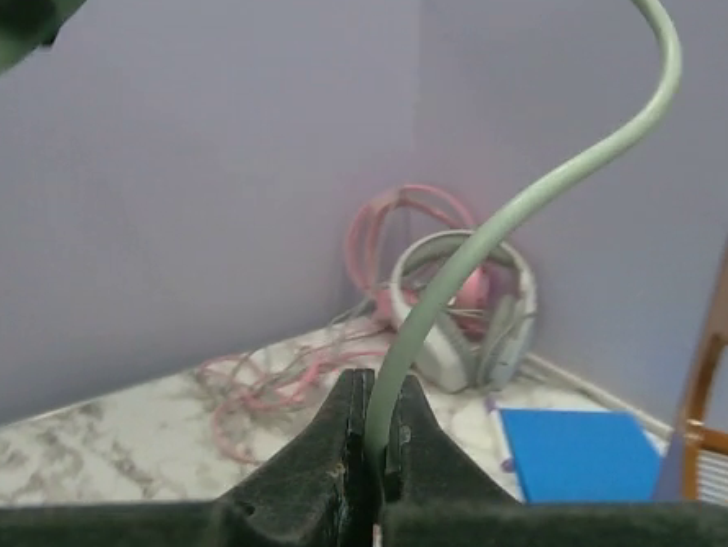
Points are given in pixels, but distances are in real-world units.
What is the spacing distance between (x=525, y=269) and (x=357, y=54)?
36.0cm

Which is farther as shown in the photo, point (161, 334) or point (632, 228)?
point (161, 334)

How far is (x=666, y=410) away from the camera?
2.331 feet

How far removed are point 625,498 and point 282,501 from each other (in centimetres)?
58.6

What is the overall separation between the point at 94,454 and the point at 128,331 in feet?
0.590

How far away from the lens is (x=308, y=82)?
0.834 meters

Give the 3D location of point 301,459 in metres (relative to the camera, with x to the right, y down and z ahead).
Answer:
(-0.009, 0.027, 0.094)

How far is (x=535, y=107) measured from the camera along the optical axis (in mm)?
777

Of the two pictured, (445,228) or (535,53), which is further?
(445,228)

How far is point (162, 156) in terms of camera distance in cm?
75.0

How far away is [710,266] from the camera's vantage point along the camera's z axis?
0.634 meters

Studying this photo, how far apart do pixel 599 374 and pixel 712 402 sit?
14.5 cm

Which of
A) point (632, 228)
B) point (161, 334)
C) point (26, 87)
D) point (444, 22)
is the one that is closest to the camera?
point (26, 87)

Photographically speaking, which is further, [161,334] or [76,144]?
[161,334]

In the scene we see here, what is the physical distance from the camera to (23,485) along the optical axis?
603 millimetres

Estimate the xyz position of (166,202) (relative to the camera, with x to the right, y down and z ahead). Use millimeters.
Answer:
(-228, -81, 767)

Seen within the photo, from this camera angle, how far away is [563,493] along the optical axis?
1.904 ft

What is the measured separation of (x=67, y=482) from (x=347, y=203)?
504 millimetres

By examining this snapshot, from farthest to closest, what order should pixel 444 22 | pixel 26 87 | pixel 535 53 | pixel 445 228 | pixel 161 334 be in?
pixel 445 228
pixel 444 22
pixel 161 334
pixel 535 53
pixel 26 87

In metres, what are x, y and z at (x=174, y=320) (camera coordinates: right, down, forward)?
(-0.236, 0.059, 0.818)

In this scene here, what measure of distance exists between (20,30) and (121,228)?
54.3 cm

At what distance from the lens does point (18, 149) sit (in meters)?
0.662

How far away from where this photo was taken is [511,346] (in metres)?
0.736
